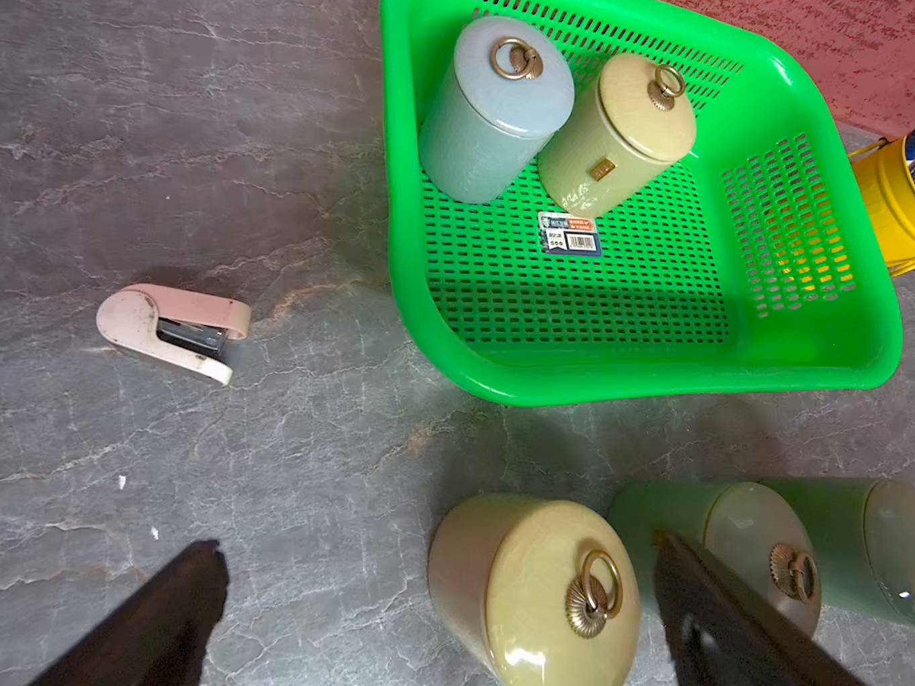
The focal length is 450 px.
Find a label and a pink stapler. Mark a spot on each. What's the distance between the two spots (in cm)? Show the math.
Label: at (568, 232), depth: about 36.5 cm
Pink stapler: at (171, 329), depth: about 23.4 cm
Gap across the image: about 25.1 cm
Depth gap = 36.5 - 23.4 = 13.1 cm
Straight-line distance = sqrt(gap across the image^2 + depth gap^2) = sqrt(25.1^2 + 13.1^2) = 28.3 cm
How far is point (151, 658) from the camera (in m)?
0.072
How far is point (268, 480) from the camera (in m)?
0.249
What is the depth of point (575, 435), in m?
0.321
